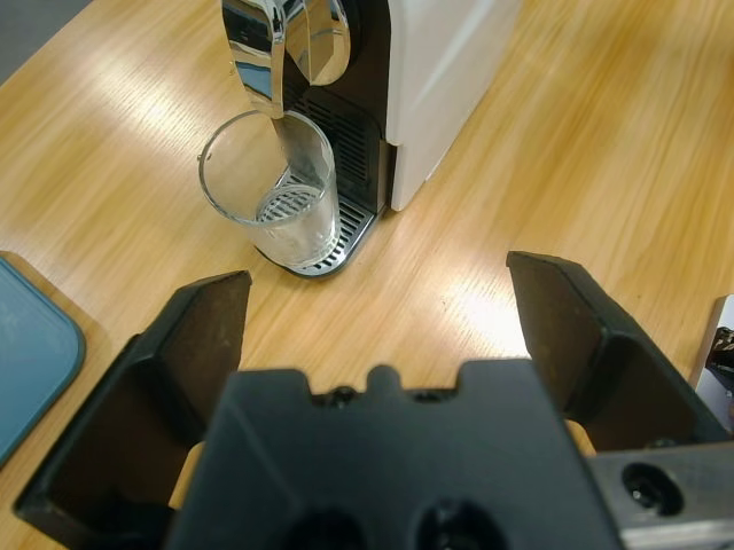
direct distance the chrome spout at x=266, y=47–the point at x=481, y=496: 16.1 cm.
less depth (the chrome spout at x=266, y=47 vs the point at x=630, y=370): The point at x=630, y=370.
the point at x=274, y=338 depth value: 27.1 cm.
camera depth of the point at x=120, y=174: 30.2 cm.
farther object (the point at x=190, y=108 | the point at x=486, y=334): The point at x=190, y=108.
